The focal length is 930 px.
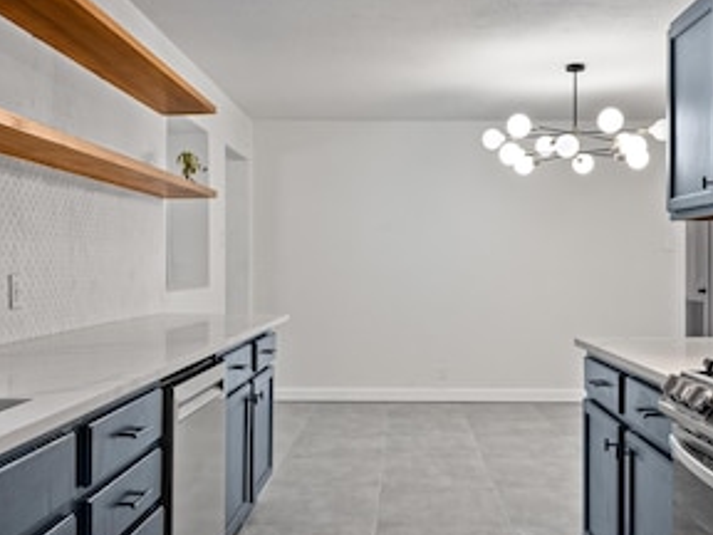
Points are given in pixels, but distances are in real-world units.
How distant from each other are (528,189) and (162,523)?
18.9 ft

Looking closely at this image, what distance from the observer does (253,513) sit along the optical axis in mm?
4321

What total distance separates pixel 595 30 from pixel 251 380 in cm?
257

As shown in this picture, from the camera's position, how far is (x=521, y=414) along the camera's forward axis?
713 centimetres

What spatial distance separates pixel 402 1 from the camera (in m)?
4.32

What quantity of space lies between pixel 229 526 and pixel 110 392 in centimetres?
172

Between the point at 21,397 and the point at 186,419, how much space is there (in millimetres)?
904

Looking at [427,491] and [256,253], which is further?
[256,253]

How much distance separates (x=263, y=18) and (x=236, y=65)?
1.15 m

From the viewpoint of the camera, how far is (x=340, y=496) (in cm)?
464

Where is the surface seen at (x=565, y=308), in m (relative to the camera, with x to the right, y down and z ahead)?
(1.79, 0.35, 7.82)

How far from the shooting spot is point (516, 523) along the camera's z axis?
4138 mm

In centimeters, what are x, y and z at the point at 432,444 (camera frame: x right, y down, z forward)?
(49, 114, 596)

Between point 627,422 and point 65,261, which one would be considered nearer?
point 627,422

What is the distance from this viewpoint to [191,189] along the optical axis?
461 cm

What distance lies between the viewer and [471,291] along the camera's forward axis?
784cm

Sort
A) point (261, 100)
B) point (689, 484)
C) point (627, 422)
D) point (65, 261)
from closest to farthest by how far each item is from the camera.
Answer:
point (689, 484) → point (627, 422) → point (65, 261) → point (261, 100)

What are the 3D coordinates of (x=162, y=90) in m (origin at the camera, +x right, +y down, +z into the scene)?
(-0.87, -0.80, 4.23)

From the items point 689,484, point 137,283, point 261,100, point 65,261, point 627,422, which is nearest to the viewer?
point 689,484

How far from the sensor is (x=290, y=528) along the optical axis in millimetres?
4075

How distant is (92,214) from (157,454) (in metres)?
1.72

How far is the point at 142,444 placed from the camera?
7.90ft

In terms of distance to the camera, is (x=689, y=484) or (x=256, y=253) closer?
(x=689, y=484)
